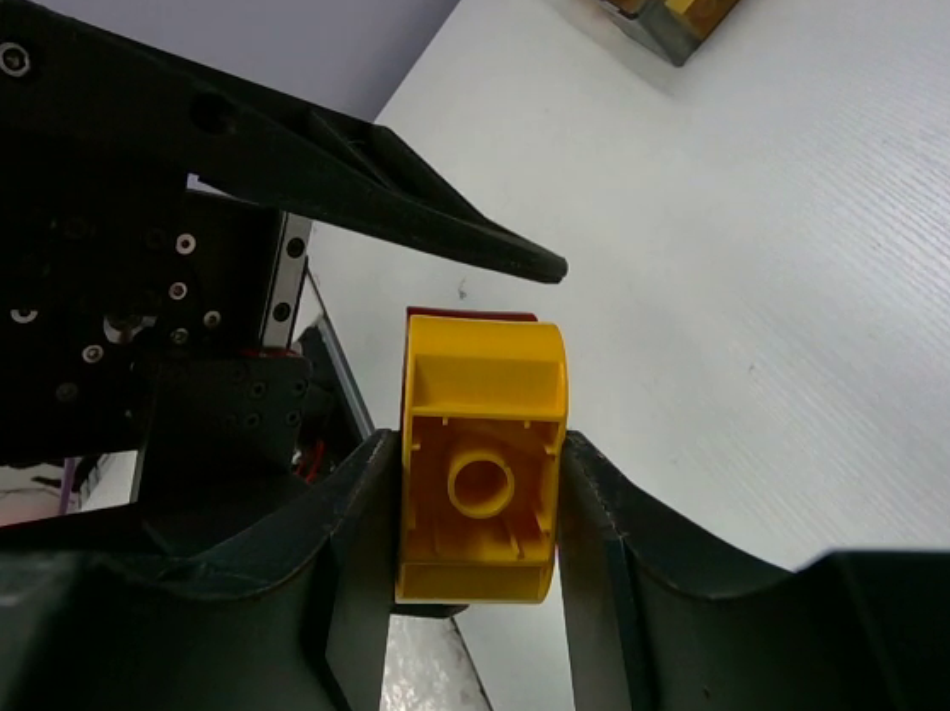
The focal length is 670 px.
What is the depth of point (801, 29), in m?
0.407
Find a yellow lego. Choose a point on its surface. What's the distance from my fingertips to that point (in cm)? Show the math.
Where the fingertips would meet: pixel (477, 443), depth ≈ 14.9 cm
Yellow lego: pixel (486, 378), depth ≈ 13.2 cm
Forward = object depth − fingertip depth = 13.2 − 14.9 = -1.7 cm
Right of the fingertips ≈ 0.2 cm
Down from the fingertips ≈ -1.5 cm
Distance = √(forward² + right² + down²) = √((-1.7)² + 0.2² + (-1.5)²) = 2.3 cm
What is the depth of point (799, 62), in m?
0.402
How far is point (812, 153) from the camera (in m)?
0.381
